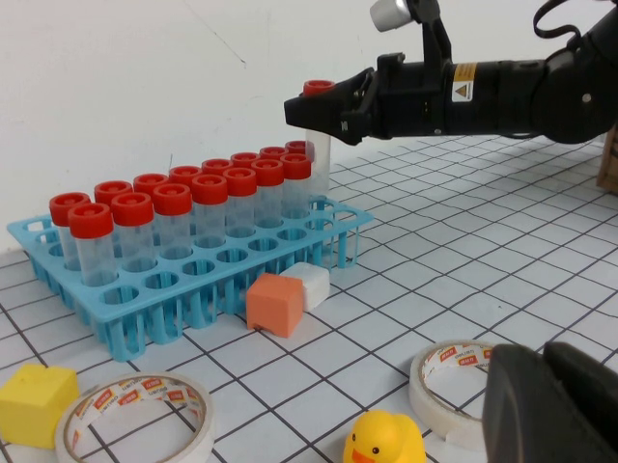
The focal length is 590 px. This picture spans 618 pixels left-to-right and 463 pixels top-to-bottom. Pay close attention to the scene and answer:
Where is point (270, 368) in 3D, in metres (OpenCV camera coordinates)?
(-0.031, 0.099, 0.443)

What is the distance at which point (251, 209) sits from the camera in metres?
0.503

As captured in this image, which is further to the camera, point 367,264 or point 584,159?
point 584,159

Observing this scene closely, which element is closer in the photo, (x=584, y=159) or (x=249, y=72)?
(x=249, y=72)

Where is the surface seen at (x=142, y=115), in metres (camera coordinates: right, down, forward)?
(-0.190, -0.137, 0.663)

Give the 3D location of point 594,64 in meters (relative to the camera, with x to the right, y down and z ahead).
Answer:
(0.194, -0.120, 0.408)

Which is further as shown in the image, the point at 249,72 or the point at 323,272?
the point at 249,72

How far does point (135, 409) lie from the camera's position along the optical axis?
398mm

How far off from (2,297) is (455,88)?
426 millimetres

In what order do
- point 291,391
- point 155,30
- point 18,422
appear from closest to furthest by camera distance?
1. point 18,422
2. point 291,391
3. point 155,30

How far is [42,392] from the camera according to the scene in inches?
14.03

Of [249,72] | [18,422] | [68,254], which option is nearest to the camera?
[18,422]

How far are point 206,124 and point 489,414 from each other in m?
0.652

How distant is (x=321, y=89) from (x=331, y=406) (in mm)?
262

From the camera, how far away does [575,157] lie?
37.94 inches

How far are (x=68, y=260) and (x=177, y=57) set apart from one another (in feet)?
0.974

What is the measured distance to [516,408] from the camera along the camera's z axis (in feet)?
0.308

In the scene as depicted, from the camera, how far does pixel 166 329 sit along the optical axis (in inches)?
18.37

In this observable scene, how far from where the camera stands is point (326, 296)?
53.2 cm

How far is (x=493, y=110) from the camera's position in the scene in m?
0.448

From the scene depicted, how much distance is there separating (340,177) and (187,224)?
1.342ft

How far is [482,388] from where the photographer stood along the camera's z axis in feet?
1.393

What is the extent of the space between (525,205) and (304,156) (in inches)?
14.07
